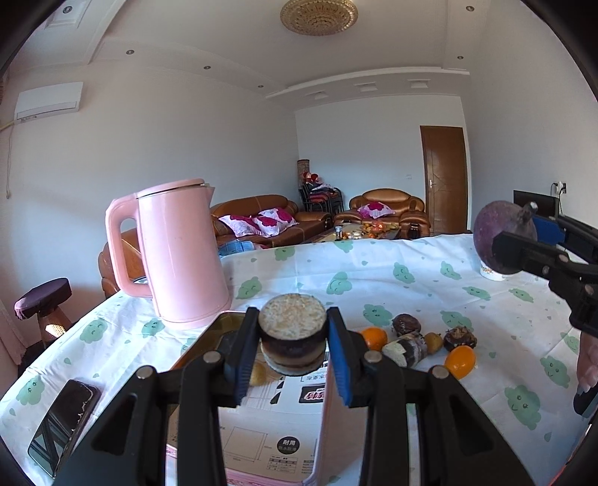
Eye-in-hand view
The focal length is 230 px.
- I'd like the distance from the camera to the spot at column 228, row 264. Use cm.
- ~48.2 cm
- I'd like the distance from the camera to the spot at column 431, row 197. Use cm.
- ~362.9 cm
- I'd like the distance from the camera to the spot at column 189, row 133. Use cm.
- ~240.3 cm
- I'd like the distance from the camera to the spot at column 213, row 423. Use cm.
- ~4.9 cm
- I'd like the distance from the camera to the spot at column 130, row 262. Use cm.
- ~109.8 cm
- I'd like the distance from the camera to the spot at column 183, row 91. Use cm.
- ~216.1 cm
